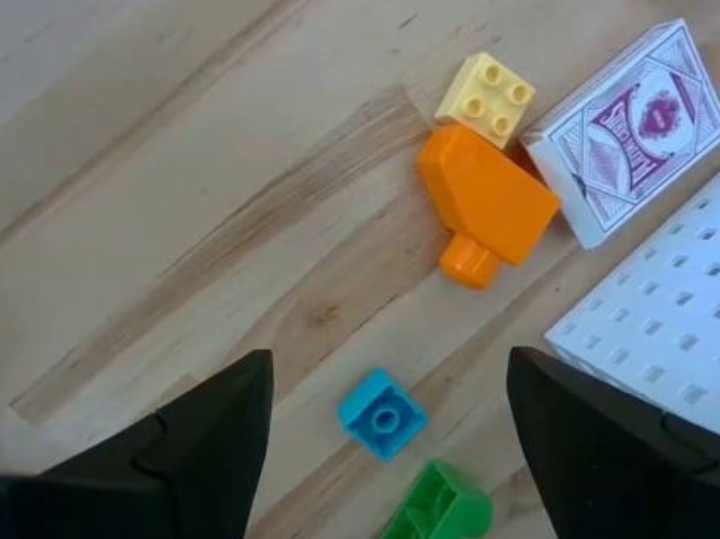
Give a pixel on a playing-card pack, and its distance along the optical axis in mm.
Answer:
(628, 126), 250 mm

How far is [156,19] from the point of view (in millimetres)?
211

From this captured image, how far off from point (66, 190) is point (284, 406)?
0.144 metres

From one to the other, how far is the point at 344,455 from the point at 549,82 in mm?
220

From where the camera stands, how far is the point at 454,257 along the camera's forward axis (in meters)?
0.241

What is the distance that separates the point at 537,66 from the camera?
252mm

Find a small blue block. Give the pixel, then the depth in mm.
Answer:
[381,416], 252 mm

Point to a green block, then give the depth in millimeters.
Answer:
[436, 506], 267 millimeters

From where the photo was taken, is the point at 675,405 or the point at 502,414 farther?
the point at 502,414

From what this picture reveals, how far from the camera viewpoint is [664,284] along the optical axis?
0.823 ft

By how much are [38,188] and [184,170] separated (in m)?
0.061

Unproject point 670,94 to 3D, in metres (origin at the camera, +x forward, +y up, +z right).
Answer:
(0.251, 0.085, 0.152)

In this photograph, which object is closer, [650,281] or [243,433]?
[243,433]

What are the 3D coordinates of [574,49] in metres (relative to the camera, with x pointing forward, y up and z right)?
(0.255, 0.109, 0.107)

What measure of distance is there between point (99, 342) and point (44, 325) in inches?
0.96

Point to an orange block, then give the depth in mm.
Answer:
[487,204], 228 mm

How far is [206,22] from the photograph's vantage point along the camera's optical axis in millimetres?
215

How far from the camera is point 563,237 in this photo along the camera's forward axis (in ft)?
0.902

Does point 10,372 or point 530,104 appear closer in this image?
point 10,372

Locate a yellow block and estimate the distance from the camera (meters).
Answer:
(485,94), 0.230 meters

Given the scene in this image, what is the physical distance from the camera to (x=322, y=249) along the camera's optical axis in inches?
9.73

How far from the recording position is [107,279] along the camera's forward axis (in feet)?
0.746
